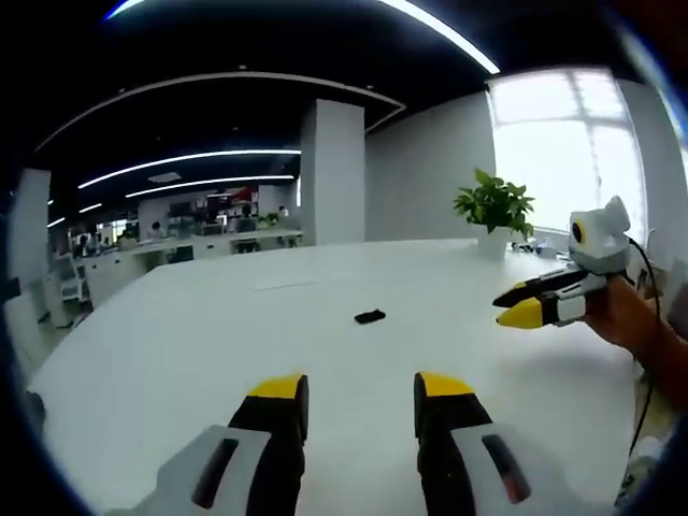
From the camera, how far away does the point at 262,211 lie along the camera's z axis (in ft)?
17.033

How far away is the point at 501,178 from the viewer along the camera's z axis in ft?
2.535

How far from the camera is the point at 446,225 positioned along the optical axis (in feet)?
8.231

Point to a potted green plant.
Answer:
(495,206)

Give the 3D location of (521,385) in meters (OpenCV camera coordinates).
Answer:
(0.159, 0.109, 0.151)

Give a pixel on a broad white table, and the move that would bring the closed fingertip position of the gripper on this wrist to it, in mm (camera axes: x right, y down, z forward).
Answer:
[215, 323], offset (-205, 29, 166)

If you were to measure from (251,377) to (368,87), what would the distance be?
115.54 inches

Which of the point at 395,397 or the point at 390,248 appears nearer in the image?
the point at 395,397

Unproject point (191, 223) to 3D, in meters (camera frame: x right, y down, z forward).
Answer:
(-3.431, -0.992, 3.864)

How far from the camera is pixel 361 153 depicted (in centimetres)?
249.4

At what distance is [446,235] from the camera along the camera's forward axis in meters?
2.535

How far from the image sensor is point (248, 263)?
0.706 metres

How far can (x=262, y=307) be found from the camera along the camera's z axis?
35.7cm

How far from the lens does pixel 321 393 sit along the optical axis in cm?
17.3

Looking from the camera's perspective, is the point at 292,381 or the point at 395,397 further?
the point at 395,397

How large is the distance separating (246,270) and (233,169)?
520.2cm

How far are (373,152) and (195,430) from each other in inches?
154.70

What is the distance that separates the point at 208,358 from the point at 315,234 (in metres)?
2.419

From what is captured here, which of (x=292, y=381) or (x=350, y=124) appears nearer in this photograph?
(x=292, y=381)

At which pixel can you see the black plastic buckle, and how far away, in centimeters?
(370,316), 32.3 centimeters
